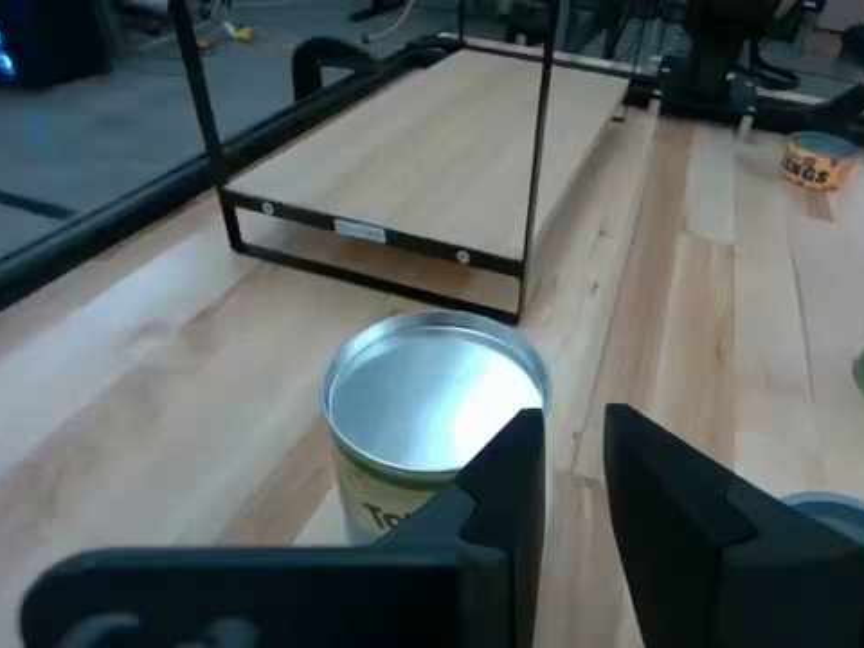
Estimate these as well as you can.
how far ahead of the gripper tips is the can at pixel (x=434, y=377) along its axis 0.062 m
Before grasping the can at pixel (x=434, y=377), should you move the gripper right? nope
